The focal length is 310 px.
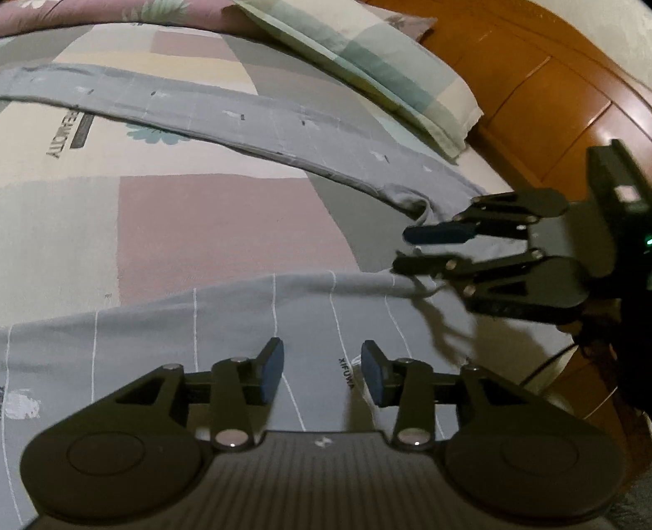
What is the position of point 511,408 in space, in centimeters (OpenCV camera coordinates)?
(4.8, 3.7, 6.2)

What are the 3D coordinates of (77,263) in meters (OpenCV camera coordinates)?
(-0.140, -0.002, 0.132)

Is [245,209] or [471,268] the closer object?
[471,268]

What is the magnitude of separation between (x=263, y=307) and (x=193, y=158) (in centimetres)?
15.1

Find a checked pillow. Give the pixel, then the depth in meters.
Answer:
(389, 77), 0.557 meters

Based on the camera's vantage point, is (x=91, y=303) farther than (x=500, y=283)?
No

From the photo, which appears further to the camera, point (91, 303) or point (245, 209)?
point (245, 209)

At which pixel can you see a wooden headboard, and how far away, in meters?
(534, 97), 0.663 meters

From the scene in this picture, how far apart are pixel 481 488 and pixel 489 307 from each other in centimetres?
14.3

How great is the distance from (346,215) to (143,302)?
0.604 ft

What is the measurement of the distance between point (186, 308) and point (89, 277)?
6.0 cm

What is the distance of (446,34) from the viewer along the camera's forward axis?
859 mm

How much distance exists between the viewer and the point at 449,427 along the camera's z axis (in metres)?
0.164

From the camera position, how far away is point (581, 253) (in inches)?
5.89

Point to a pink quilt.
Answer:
(118, 9)

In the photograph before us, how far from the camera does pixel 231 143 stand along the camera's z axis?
0.875ft

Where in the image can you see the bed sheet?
[210,225]

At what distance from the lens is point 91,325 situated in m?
0.118

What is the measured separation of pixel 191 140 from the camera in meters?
0.249

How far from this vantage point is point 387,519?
3.7cm

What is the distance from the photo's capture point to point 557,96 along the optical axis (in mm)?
607
